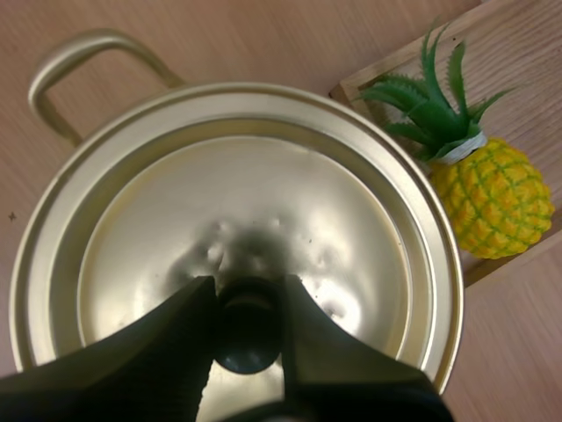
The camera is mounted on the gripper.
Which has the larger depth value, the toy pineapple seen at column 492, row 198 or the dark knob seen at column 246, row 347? toy pineapple
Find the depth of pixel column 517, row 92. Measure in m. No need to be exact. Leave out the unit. 0.23
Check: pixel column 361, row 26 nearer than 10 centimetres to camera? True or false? False
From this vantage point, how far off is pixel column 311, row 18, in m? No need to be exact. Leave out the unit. 0.22
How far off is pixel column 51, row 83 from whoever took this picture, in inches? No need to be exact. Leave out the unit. 5
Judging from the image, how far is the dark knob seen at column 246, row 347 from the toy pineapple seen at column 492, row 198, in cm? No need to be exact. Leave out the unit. 14
